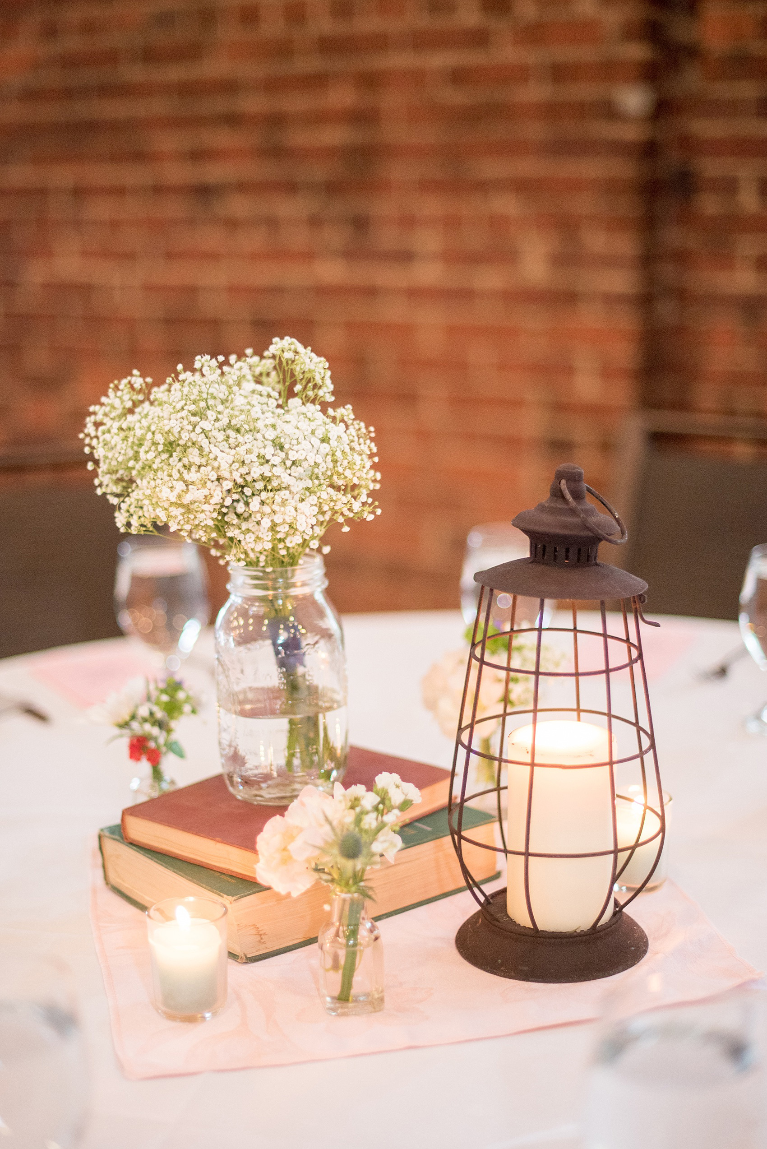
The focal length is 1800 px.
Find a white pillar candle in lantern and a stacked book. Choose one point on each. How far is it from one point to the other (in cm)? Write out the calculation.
White pillar candle in lantern: pixel (559, 824), depth ≈ 118.1 cm
Stacked book: pixel (226, 857), depth ≈ 124.9 cm
Gap in the image plane ≈ 22.6 cm
Depth gap = 124.9 - 118.1 = 6.8 cm
Straight-line distance = √(gap in the image plane² + depth gap²) = √(22.6² + 6.8²) = 23.6 cm
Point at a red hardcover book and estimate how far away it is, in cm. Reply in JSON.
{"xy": [241, 822], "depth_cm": 128.0}
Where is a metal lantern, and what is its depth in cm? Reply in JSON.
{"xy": [558, 749], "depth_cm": 119.1}
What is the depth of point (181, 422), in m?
1.247
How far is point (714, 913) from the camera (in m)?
1.292
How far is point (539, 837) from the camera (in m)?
1.188
